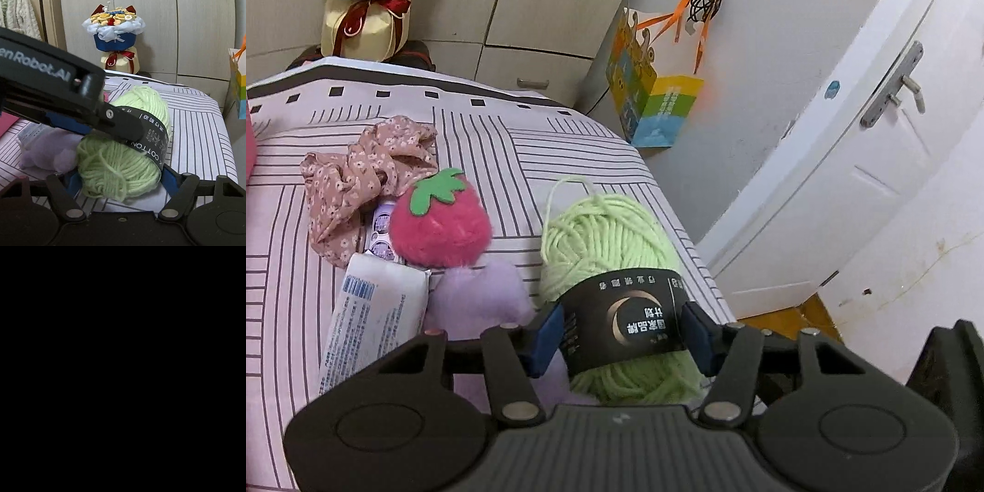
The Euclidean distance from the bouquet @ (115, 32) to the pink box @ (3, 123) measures 55.6 cm.
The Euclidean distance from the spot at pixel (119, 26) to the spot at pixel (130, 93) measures 56.0 cm.
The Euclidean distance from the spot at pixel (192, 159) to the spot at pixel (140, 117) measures 9.8 cm.
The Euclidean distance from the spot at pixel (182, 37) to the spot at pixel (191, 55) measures 11.4 cm.
